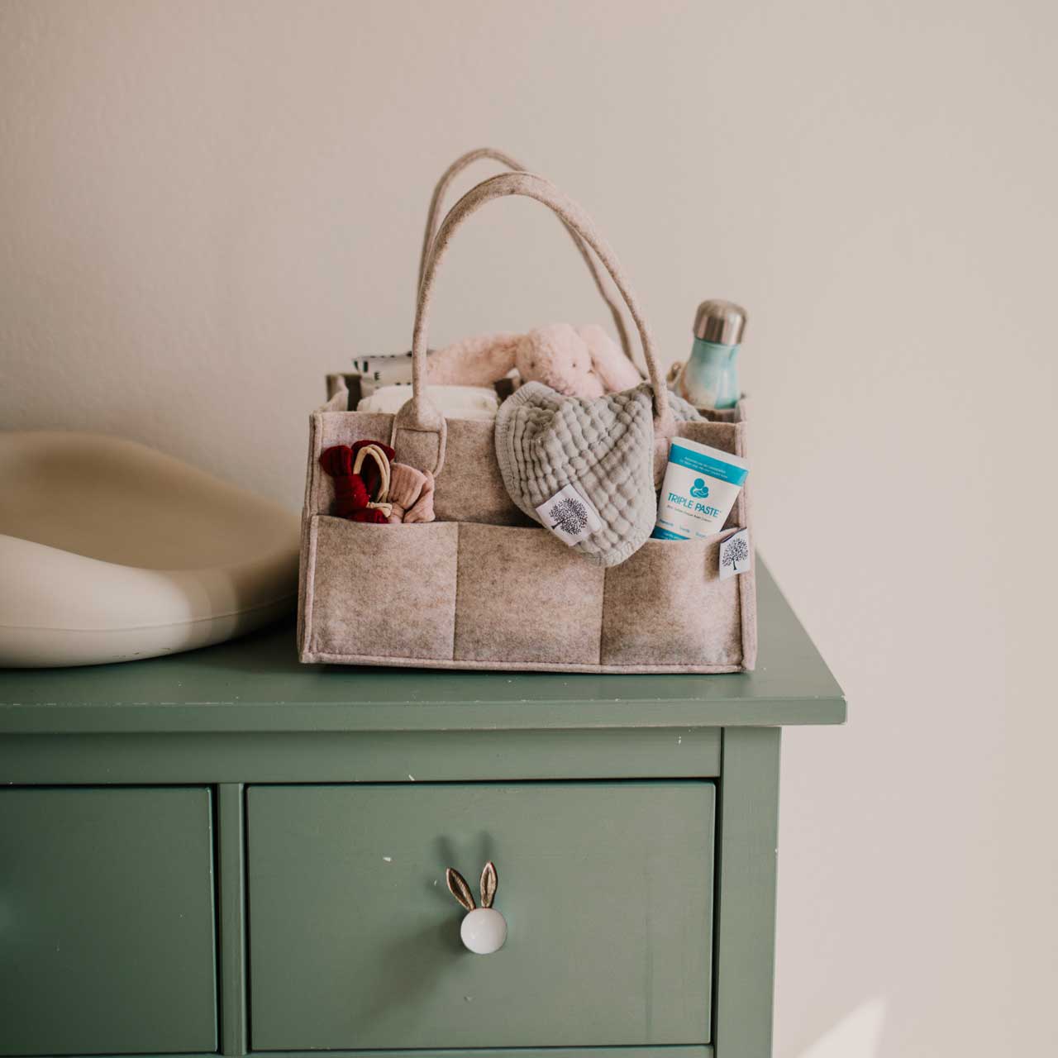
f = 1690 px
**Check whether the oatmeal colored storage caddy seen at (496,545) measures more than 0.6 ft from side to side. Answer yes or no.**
yes

